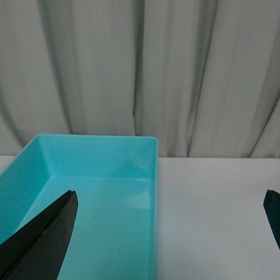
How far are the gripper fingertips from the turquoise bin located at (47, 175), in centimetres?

44.1

